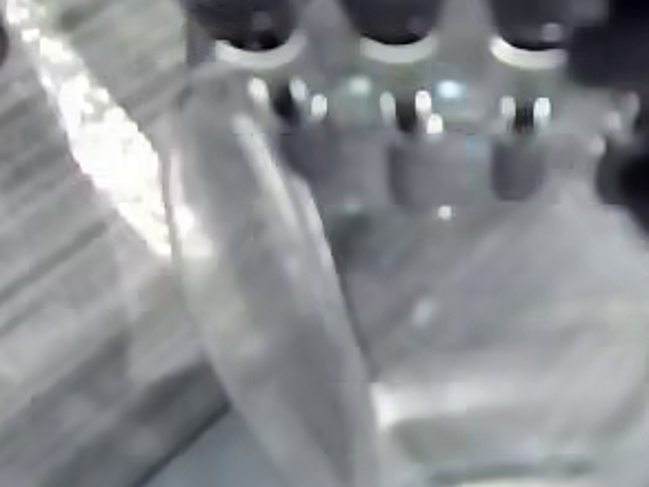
what is the distance from camera to pixel (78, 181) minus the distance to pixel (605, 127)
In mm, please. No need to be exact. Don't use digits.
five hundred thirty-three millimetres

How far apart are pixel (78, 181) and pixel (292, 101) in real space, point to point? In mm, please. No need to be exact. Don't use digits.
five hundred thirty-six millimetres

How far apart, point to point, are pixel (112, 78) and pixel (605, 127)? In mm, please. No need to be exact. Don't use digits.
five hundred eighty-eight millimetres

i need the depth for pixel (18, 421)
In mm, please. No need to be exact. Don't use digits.
six hundred forty-eight millimetres

Is pixel (105, 267) nearer to the point the photo was taken from than pixel (292, 101)?
no

How far is pixel (481, 187) from pixel (105, 267)? In mm, please. No need to be exact. Don't use digits.
five hundred sixty-four millimetres

Pixel (481, 187) — depth? In mm, please. No need to be exact. Don't use digits.
one hundred forty-seven millimetres

